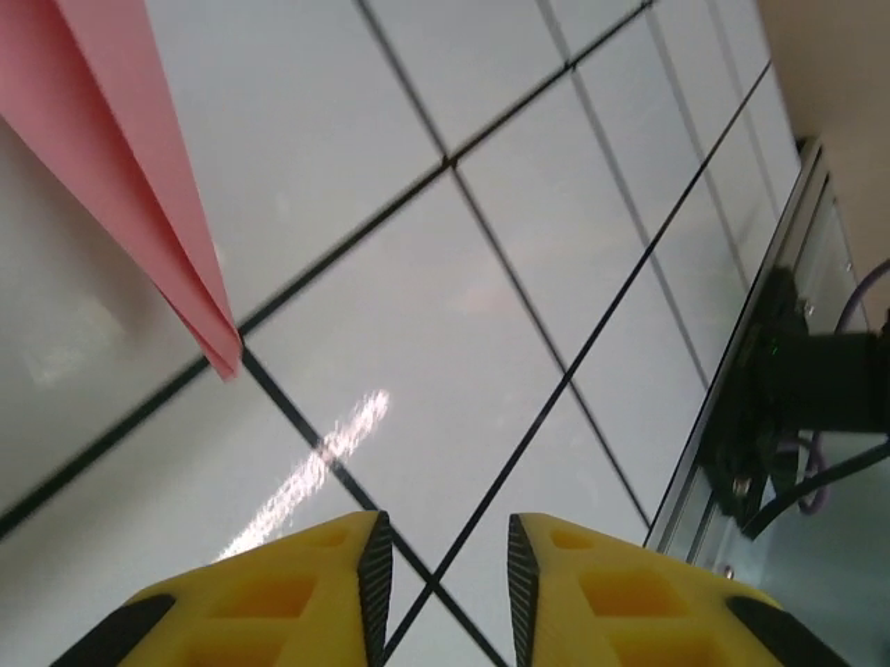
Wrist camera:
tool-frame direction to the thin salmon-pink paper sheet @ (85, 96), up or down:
up
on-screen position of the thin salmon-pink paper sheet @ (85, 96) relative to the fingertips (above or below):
above
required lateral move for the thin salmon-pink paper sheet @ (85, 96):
left
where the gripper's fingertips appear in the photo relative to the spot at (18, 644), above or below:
above
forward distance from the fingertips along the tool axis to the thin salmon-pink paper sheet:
6.0cm
